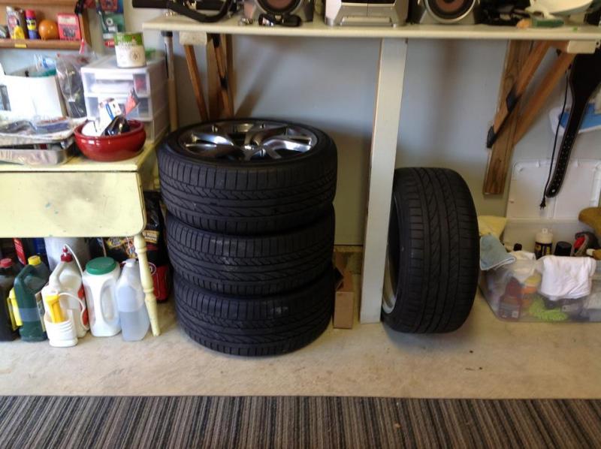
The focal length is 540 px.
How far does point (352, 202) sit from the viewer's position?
249cm

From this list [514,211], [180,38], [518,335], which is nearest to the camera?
[180,38]

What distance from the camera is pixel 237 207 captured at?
1.70 metres

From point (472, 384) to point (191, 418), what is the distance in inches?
37.9

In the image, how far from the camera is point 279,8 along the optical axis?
1716 mm

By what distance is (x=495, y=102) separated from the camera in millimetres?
2305

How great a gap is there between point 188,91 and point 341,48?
67 centimetres

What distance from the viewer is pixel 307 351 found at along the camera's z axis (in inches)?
79.6

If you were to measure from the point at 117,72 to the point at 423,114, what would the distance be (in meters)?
1.25

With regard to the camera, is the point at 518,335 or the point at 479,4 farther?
the point at 518,335

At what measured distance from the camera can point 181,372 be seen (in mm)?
1909

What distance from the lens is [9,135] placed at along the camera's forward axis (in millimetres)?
1796

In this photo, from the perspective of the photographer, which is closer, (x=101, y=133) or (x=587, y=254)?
(x=101, y=133)

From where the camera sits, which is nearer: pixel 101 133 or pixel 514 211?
pixel 101 133

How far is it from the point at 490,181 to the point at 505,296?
0.55 metres

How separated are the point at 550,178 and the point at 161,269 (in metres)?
1.76

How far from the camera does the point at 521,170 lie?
95.9 inches

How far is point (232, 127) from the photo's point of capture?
2.18m

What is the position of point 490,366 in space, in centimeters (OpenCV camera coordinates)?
(69, 52, 196)

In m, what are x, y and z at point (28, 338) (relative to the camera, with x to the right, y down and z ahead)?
(-1.03, 0.43, 2.04)

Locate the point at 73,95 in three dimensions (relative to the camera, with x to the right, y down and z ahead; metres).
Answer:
(-0.87, -0.49, 2.07)

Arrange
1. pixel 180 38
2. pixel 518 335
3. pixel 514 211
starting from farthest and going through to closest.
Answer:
pixel 514 211 → pixel 518 335 → pixel 180 38

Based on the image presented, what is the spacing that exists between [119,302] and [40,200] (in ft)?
1.56
